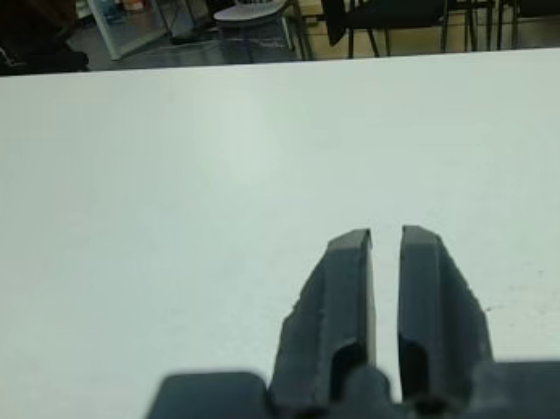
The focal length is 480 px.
- depth from camera for the spot at pixel (110, 31)
Tell me briefly.
- The camera is 4131 millimetres from the spot at pixel (110, 31).
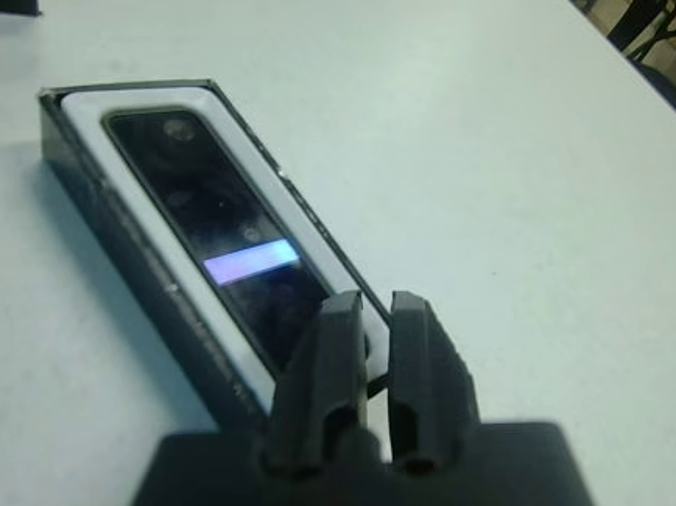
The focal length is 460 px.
- depth from camera for the spot at pixel (413, 61)
Tell me briefly.
- The camera is 279 millimetres from the spot at pixel (413, 61).
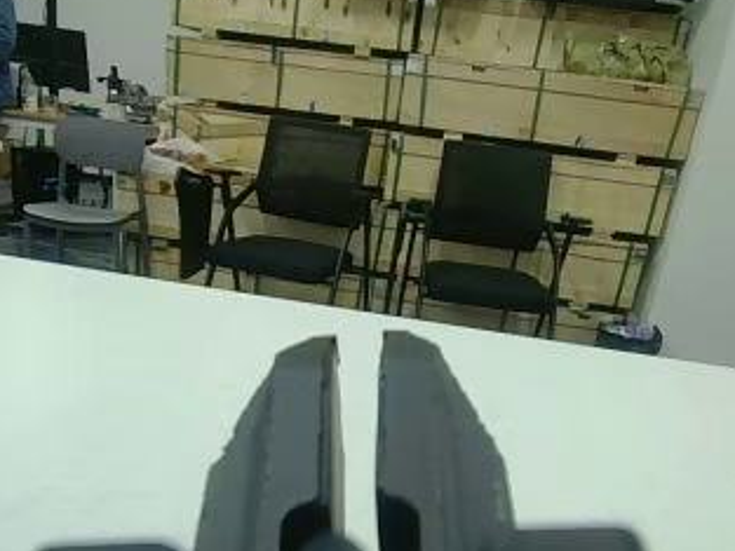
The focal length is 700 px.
- depth from camera for the spot at pixel (149, 514)
Tell me briefly.
- The camera is 285 millimetres from the spot at pixel (149, 514).
